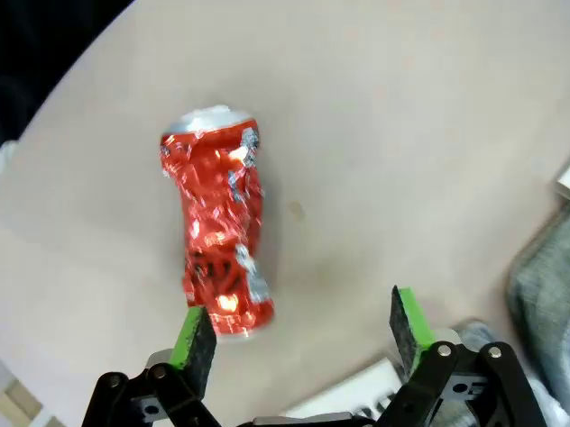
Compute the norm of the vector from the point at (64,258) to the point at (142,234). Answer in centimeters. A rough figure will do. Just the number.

8

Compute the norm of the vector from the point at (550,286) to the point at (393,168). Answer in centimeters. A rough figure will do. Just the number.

15

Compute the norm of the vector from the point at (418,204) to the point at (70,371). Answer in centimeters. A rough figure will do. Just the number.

35

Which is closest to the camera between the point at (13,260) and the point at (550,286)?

point at (550,286)

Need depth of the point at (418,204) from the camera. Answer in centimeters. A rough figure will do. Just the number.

21

